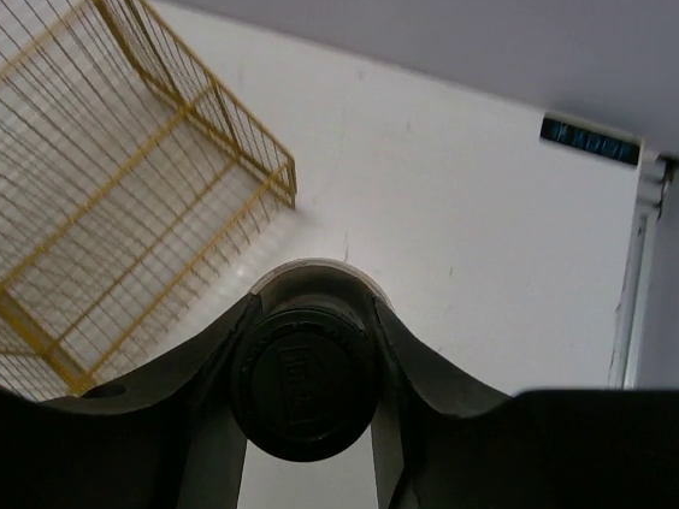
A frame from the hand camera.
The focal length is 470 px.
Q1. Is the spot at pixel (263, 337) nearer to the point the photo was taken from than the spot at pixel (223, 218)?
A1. yes

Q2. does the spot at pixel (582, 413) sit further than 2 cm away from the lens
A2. yes

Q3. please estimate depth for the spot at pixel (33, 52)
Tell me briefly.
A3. Somewhere near 51.8 cm.

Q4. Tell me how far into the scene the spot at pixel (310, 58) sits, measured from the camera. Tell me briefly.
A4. Estimated at 52.6 cm.

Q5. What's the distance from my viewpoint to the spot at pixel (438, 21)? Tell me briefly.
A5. It's 45.2 cm away.

